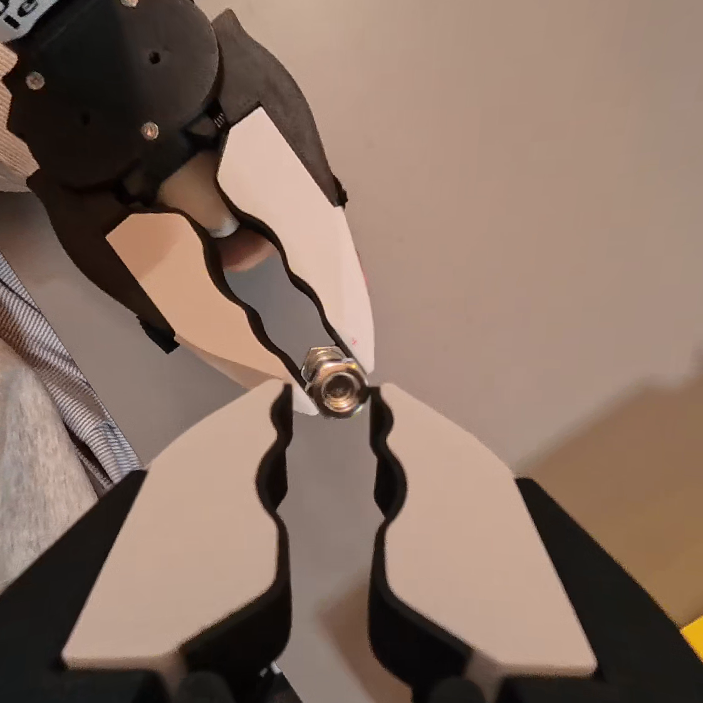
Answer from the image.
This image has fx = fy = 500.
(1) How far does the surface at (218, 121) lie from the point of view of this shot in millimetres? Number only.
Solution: 179
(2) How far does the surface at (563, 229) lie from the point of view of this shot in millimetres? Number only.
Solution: 312
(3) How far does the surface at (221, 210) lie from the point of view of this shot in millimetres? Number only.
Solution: 203
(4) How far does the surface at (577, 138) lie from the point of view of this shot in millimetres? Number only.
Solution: 313
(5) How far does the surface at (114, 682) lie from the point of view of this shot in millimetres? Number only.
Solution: 55
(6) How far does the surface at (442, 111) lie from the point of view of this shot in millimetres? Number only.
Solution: 312
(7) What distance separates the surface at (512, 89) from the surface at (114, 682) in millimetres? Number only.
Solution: 338
